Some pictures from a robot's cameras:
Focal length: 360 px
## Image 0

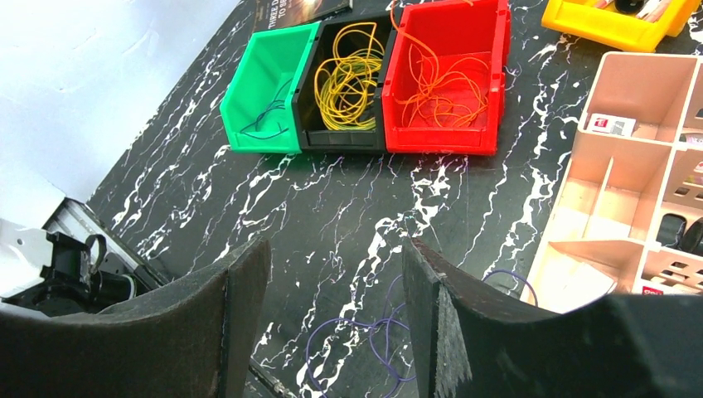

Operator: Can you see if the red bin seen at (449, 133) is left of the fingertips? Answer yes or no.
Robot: no
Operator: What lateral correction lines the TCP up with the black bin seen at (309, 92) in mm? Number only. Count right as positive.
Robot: -43
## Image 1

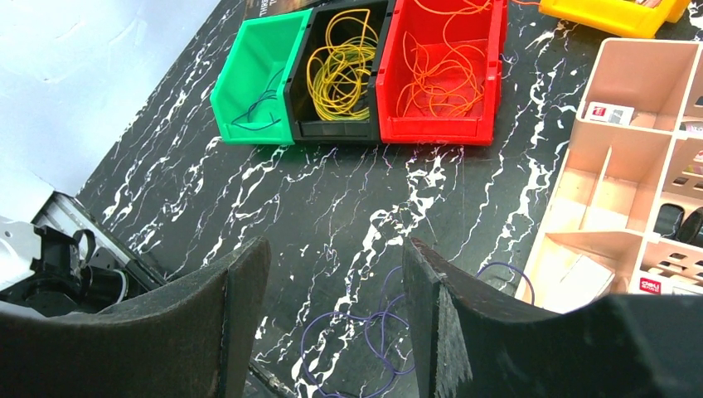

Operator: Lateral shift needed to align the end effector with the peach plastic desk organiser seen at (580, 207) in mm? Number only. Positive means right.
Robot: 216
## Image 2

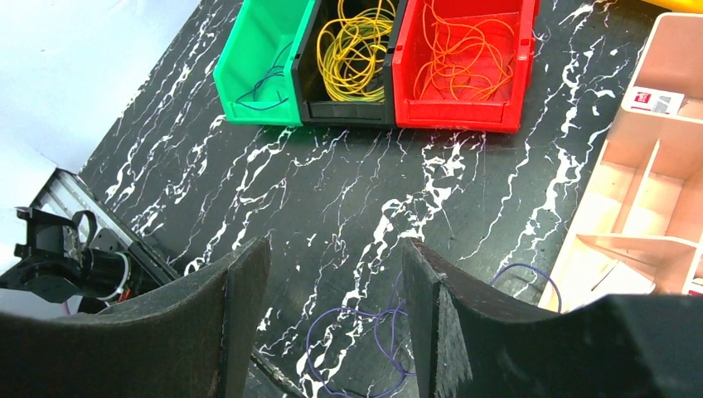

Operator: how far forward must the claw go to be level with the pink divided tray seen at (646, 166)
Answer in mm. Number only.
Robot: 95
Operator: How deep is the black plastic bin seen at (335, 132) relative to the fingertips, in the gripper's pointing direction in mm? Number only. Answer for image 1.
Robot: 263
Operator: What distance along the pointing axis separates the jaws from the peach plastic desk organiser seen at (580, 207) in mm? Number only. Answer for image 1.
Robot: 119
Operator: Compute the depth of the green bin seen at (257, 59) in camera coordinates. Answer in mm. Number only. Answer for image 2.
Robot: 509
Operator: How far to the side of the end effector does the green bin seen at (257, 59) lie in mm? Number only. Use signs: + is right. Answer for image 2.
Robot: -122
